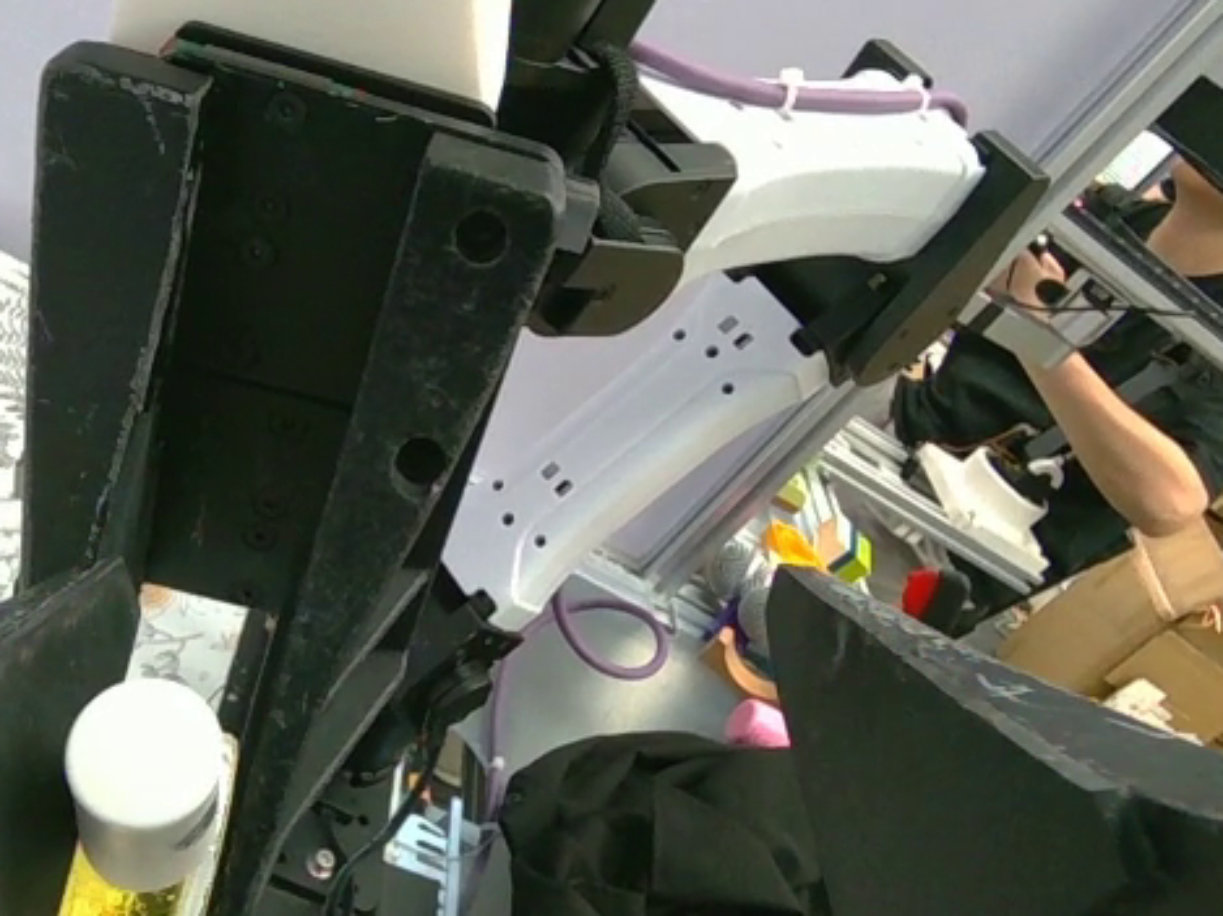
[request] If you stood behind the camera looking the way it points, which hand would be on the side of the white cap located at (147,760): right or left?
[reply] left
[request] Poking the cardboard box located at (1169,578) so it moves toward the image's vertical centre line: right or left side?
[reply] right
